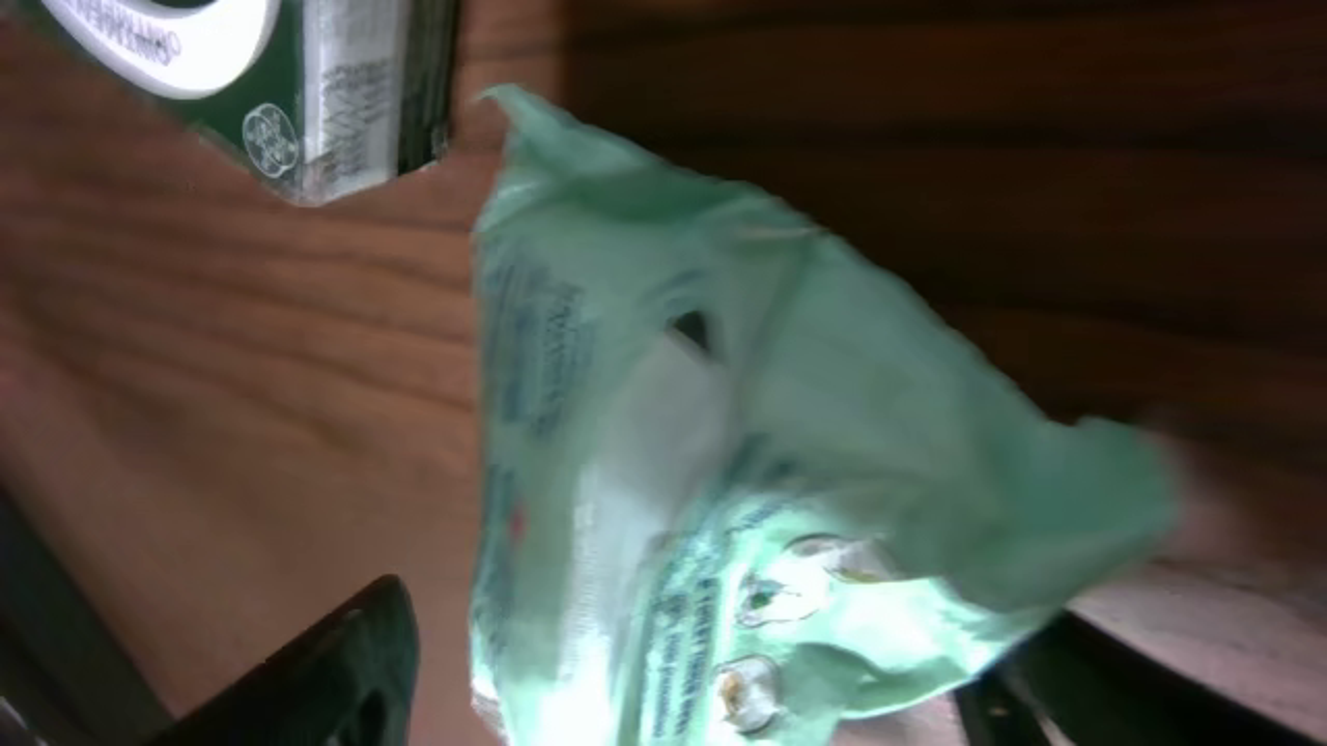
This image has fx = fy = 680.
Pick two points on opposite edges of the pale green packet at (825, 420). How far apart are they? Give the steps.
Physical size ≈ 7.4 cm
Endpoints: (483, 415), (1121, 426)
Size in pixels = √((1121 − 483)² + (426 − 415)²) = 638 px
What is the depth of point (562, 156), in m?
0.081
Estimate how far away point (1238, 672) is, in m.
0.083
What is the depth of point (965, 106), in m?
0.068
